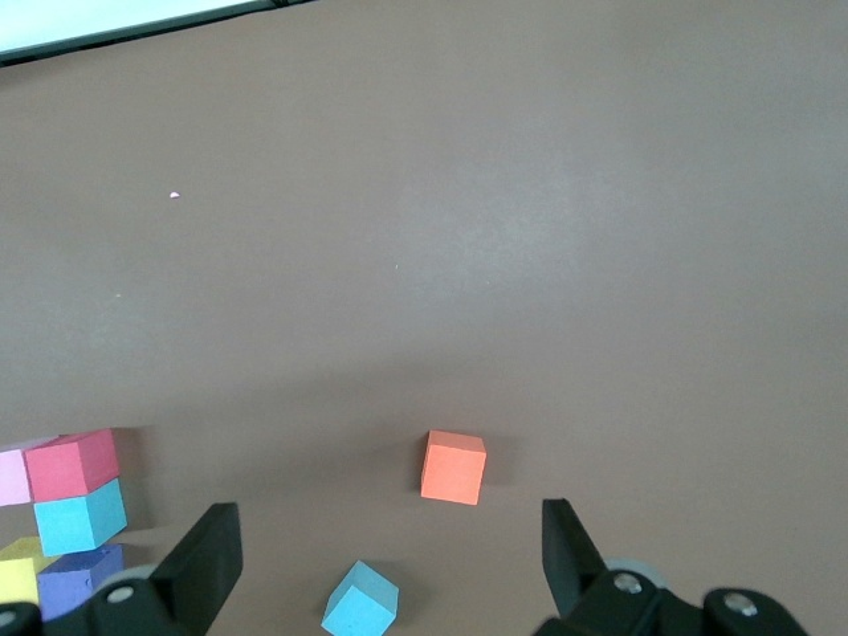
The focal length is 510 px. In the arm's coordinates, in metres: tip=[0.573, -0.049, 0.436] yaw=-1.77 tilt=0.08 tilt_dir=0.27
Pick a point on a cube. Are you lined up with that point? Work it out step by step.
Cube: at (455, 460)
Spot straight below the gripper: (428, 355)
Offset right in the picture ≈ 0.029 m
Offset up in the picture ≈ -0.107 m
Picture right, in the arm's axes = (cos(yaw), sin(yaw)) = (cos(-1.77), sin(-1.77)) = (-0.198, -0.980)
Picture up, in the arm's axes = (-sin(yaw), cos(yaw)) = (0.980, -0.198)
Move = offset right × picture right + offset up × picture up = 0.029 × (-0.198, -0.980) + (-0.107) × (0.980, -0.198) = (-0.111, -0.007) m
New position = tip + move = (0.573, -0.049) + (-0.111, -0.007) = (0.462, -0.056) m
Distance to move = √((-0.111)² + (-0.007)²) = 0.111 m
Lined up (within 0.02 m)? 0.111 ≥ 0.02, so no
